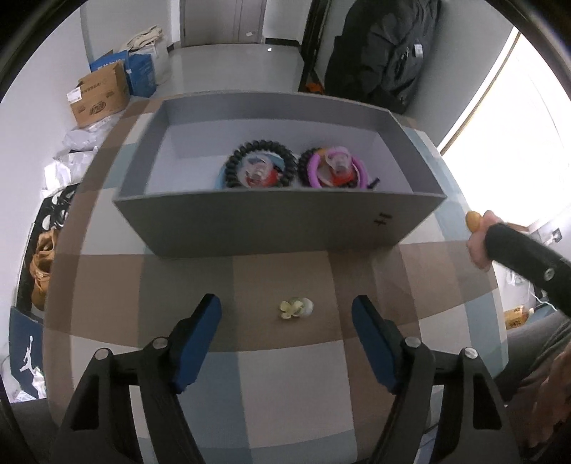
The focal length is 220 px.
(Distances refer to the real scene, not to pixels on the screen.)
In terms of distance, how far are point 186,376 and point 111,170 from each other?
19.7cm

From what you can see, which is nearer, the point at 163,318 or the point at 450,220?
the point at 163,318

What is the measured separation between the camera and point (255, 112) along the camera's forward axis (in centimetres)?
14.3

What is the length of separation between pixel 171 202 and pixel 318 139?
139 mm

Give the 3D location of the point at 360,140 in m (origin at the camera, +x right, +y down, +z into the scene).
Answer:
(0.068, -0.093, 0.175)

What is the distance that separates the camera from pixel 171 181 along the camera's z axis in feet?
0.493

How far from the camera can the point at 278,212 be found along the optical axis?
3.98 inches

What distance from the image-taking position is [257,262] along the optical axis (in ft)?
0.457

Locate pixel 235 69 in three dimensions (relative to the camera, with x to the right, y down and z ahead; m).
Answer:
(-0.339, -1.194, 1.137)

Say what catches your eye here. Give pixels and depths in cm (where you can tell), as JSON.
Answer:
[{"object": "small pale yellow charm", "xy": [296, 309], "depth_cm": 12.3}, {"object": "grey box", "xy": [271, 225], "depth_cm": 11.1}, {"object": "purple ring", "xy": [334, 168]}, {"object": "black bead bracelet", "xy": [261, 168]}]

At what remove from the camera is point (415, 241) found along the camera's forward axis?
0.543ft

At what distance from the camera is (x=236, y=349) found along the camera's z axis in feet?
0.370

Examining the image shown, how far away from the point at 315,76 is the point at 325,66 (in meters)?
0.135

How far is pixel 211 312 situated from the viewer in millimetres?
100

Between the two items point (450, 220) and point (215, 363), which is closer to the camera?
point (215, 363)

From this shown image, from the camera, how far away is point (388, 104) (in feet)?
1.198

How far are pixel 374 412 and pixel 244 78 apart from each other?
152.7cm

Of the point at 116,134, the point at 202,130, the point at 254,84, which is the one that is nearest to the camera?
the point at 202,130
